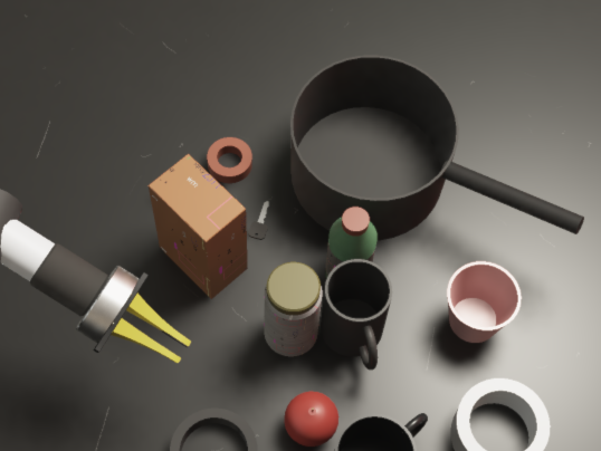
### Tell me if the key at (259, 226) is beyond 4 ft from the camera.
Yes.

### For this image, determine the depth of the jar at (292, 308). Answer in a sentence.
In camera coordinates, the jar at (292, 308) has a depth of 4.2 ft.

### what depth is the pot at (387, 149) at
Answer in a sentence.
The pot at (387, 149) has a depth from the camera of 5.0 ft.

### How far from the camera would you say the spot at pixel (127, 185) is? Answer in a sentence.
Measured from the camera, the spot at pixel (127, 185) is 4.9 ft away.

### is the camera less than 10 ft away from the spot at pixel (293, 216)
Yes.

### Estimate the camera's range to the spot at pixel (0, 9). Answer in a sentence.
From the viewpoint of this photo, the spot at pixel (0, 9) is 5.3 ft away.

